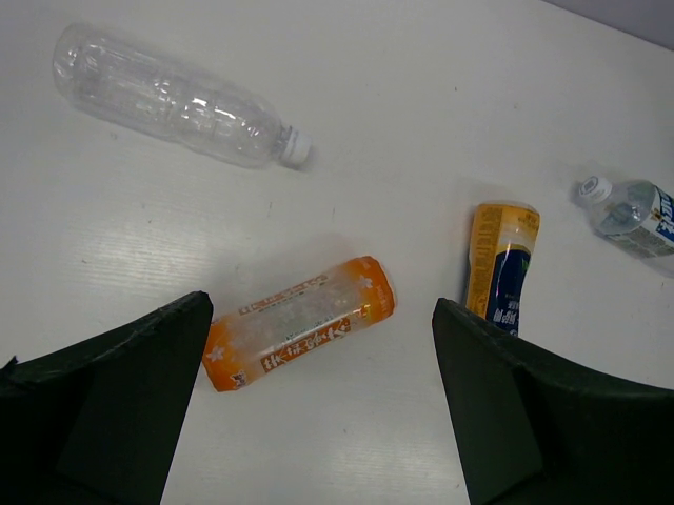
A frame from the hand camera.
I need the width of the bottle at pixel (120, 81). 6.9 cm.
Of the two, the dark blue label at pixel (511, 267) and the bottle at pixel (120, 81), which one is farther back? The dark blue label.
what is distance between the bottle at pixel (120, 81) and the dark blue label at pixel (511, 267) 38.7 cm.
